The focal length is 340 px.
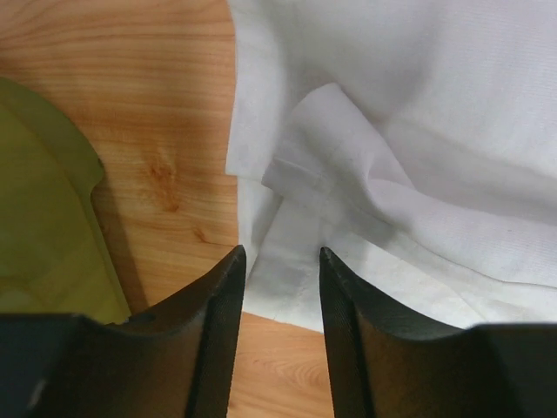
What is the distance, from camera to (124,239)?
0.186 metres

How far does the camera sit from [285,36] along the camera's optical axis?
114mm

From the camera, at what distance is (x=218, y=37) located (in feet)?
0.409

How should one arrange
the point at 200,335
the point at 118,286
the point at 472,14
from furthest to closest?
the point at 118,286 → the point at 472,14 → the point at 200,335

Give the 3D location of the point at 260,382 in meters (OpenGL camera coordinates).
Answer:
(-0.015, -0.111, -0.220)

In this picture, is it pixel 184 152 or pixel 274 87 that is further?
pixel 184 152

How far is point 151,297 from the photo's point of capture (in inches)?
8.02

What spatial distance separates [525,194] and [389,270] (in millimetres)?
59

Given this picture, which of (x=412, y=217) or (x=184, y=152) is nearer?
(x=412, y=217)

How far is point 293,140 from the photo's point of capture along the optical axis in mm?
121

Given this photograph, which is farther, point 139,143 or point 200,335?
point 139,143

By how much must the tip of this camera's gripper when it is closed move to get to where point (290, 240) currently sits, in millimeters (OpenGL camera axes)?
(4, 7, -3)

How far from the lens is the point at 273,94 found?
0.413 feet

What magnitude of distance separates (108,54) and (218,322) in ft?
0.391

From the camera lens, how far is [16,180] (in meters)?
0.120

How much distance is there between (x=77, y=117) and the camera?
0.156m

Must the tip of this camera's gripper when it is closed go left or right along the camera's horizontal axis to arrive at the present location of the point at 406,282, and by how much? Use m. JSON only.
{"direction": "right", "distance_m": 0.056}

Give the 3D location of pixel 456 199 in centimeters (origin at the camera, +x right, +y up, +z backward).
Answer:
(6.4, 0.4, -12.6)

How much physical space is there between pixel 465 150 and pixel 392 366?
0.093 meters

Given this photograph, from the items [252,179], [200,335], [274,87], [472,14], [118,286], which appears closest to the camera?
[200,335]

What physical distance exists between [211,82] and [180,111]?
0.020 m

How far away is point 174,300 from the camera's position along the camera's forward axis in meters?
0.088

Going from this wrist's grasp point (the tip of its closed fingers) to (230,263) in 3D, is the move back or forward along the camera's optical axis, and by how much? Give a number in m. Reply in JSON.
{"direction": "back", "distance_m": 0.027}

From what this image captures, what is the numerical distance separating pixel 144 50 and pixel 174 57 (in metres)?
0.013

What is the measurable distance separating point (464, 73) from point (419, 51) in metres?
0.016

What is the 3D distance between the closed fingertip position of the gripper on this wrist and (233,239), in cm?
3.1

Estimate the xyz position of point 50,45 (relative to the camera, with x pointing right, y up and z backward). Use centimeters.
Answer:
(-9.9, 7.0, -14.2)
